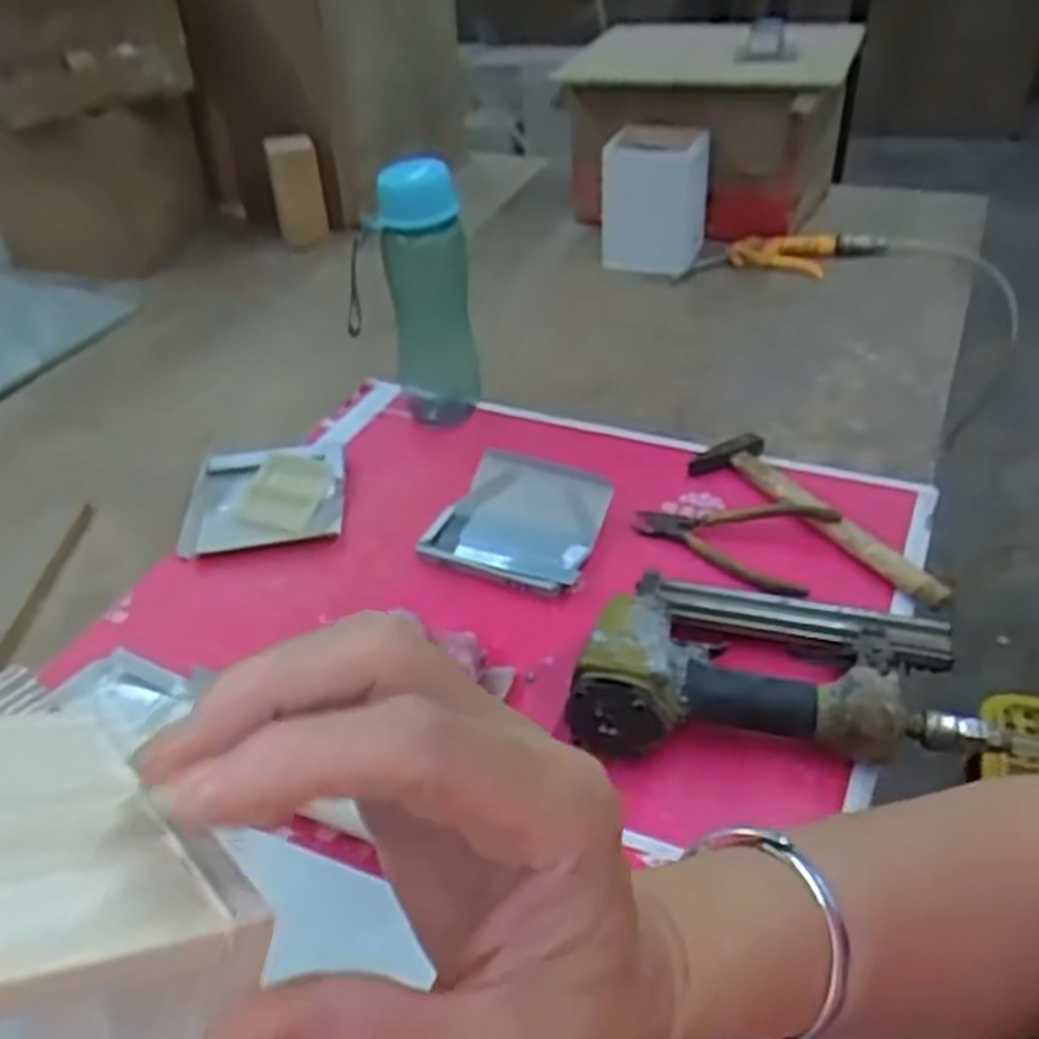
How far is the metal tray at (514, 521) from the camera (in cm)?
77.7
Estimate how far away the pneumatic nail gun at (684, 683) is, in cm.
62.3
